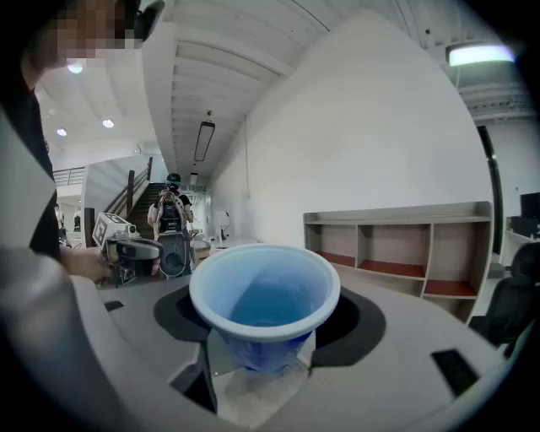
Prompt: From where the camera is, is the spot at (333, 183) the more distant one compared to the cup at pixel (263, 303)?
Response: yes

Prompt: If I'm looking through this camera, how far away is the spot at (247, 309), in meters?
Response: 0.099 meters

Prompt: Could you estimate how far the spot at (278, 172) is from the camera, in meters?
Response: 1.154 meters

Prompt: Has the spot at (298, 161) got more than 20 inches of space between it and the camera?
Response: yes

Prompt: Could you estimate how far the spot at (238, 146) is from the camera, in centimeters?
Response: 201.0 centimeters

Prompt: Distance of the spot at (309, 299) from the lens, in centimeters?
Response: 8.9 centimeters

